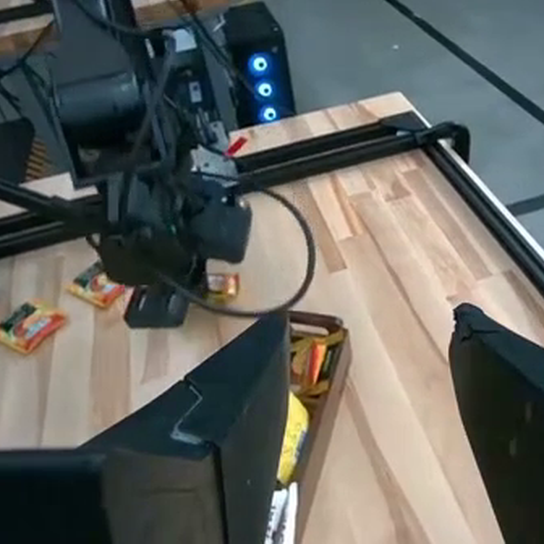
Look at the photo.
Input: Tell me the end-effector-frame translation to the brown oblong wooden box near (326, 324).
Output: left by 1.4cm / down by 19.1cm / forward by 35.3cm
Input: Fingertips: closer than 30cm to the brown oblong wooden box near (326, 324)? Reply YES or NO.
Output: NO
